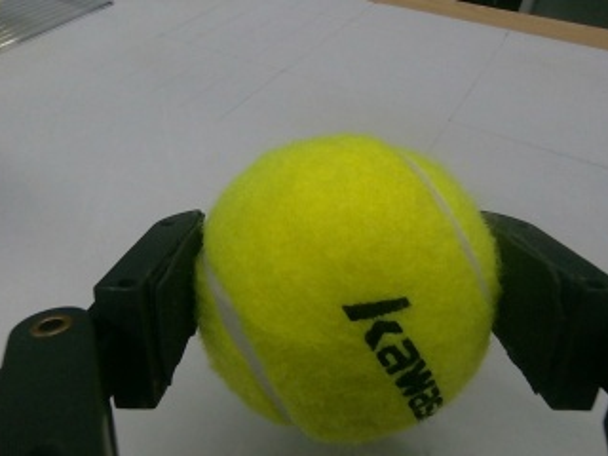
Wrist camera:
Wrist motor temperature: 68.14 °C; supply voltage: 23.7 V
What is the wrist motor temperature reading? 68.14 °C
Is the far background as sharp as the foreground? No, it's softer and blurrier
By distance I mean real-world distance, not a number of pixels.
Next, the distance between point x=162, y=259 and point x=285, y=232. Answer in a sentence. The distance is about 1.1in.
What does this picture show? A close-up of a bright yellow-green ball with dark lettering held between two black gripper fingers above a pale surface.
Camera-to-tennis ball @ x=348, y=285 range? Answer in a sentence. The camera is 2.2in from the tennis ball @ x=348, y=285.
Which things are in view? Tennis ball, black gripper fingers, pale surface
